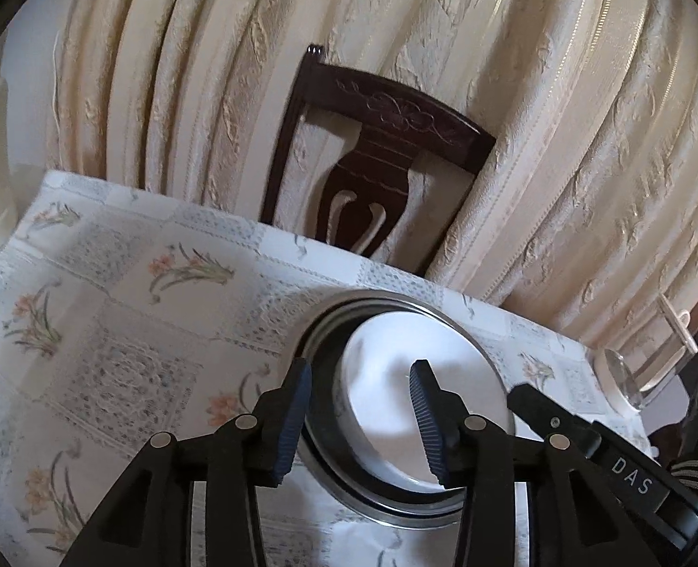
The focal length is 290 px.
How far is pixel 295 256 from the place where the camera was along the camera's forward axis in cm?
27.9

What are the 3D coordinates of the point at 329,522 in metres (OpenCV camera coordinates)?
(-0.012, 0.135, 0.126)

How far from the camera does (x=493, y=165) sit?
39.7 centimetres

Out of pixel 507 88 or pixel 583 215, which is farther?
pixel 583 215

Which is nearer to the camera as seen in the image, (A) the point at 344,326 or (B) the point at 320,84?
(A) the point at 344,326

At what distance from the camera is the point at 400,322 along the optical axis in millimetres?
176

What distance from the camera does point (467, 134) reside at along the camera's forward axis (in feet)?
1.44

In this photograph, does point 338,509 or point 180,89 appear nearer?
point 338,509

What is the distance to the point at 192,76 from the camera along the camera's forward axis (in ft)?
1.21

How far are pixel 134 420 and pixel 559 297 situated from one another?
0.85 m

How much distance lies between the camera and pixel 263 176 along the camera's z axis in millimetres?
543

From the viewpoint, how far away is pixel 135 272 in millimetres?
201

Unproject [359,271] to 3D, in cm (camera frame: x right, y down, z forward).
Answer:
(1.0, -1.3, 29.6)

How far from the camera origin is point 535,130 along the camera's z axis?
34.3 centimetres

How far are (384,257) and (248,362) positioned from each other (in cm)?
53.9

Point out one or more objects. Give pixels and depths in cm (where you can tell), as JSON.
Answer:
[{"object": "dark plate", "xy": [319, 464], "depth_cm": 11.1}, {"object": "dark chair", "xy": [381, 158], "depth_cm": 49.5}, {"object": "white bowl", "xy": [396, 397]}]

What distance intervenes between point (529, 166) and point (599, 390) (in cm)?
38.2

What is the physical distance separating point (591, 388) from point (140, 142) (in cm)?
94.7
